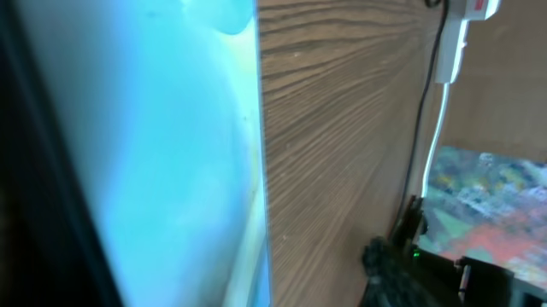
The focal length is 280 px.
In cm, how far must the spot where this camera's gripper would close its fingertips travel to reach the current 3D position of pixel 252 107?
5.1

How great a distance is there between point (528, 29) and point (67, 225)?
0.898 metres

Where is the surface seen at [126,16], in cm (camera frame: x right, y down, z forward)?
(-3.1, -2.9, 5.8)

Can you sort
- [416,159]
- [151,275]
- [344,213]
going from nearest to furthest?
[151,275] → [344,213] → [416,159]

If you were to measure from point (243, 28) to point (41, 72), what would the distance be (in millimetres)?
56

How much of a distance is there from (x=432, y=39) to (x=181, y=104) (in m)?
0.393

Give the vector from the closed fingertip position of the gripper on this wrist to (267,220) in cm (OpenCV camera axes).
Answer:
(-0.2, -0.3, 3.4)

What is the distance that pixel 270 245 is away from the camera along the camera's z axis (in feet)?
0.450

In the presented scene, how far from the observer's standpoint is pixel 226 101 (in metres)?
0.087

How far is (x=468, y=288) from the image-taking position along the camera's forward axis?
13.36 inches

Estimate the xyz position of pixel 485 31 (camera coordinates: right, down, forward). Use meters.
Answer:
(0.518, -0.302, 0.674)

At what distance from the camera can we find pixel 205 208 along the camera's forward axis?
3.40 inches

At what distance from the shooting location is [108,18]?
0.181 feet

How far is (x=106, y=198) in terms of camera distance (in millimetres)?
61

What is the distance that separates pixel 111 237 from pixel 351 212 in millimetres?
201

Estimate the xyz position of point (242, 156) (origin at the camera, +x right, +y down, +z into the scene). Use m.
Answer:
(-0.011, 0.001, 0.099)

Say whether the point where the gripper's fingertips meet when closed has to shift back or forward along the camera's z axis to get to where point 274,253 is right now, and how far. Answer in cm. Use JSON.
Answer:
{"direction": "forward", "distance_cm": 4.7}

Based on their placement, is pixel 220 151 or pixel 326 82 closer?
pixel 220 151

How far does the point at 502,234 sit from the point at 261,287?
1.040m

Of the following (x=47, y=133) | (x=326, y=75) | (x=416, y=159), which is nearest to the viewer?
(x=47, y=133)

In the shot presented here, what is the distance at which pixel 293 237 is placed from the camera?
0.156 meters

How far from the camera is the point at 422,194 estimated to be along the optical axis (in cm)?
58.7

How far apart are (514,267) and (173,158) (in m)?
1.191

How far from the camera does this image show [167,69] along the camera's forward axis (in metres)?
0.068

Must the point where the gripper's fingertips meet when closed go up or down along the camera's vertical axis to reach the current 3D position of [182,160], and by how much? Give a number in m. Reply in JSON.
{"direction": "up", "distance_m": 0.032}

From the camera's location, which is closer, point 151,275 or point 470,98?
point 151,275

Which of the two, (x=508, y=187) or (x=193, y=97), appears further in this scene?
(x=508, y=187)
